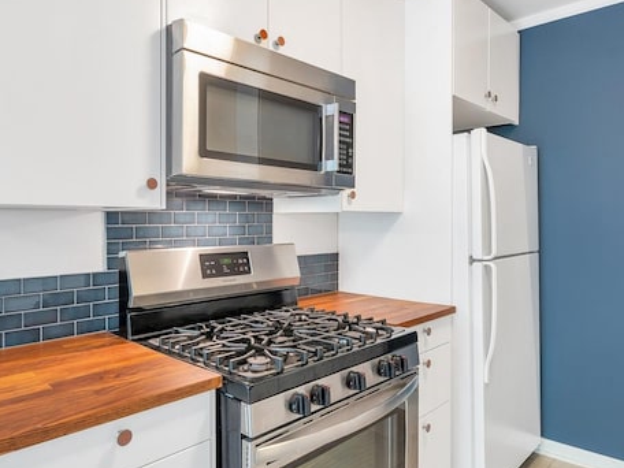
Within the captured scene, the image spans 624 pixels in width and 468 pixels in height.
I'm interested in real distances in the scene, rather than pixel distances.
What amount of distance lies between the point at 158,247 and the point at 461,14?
1720 millimetres

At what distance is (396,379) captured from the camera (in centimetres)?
167

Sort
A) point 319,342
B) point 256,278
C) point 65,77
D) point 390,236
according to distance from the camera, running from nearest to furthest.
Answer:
point 65,77
point 319,342
point 256,278
point 390,236

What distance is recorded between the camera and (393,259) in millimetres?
2426

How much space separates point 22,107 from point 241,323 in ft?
3.25

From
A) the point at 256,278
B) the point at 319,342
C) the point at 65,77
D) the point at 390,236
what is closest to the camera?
the point at 65,77

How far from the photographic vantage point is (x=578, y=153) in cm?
268

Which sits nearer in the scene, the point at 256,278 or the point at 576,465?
the point at 256,278

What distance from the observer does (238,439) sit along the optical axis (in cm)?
120

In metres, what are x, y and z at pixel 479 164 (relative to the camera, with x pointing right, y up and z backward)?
(0.73, 0.30, -2.15)

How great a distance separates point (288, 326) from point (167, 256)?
1.60ft

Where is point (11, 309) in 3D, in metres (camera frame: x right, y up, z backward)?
(-0.89, -0.23, -1.43)

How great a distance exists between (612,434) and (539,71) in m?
1.97

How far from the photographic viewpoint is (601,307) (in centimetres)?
263

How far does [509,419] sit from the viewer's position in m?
2.42

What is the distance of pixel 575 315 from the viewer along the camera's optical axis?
2704 millimetres

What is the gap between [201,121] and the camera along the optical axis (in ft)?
4.63

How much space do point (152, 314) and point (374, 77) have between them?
1363 millimetres

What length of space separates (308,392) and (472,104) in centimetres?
169

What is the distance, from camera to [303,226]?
2406 mm

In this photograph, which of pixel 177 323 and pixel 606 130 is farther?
pixel 606 130

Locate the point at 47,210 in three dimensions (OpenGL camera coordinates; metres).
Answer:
(-0.82, 0.07, -1.49)

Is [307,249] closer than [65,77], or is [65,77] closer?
[65,77]
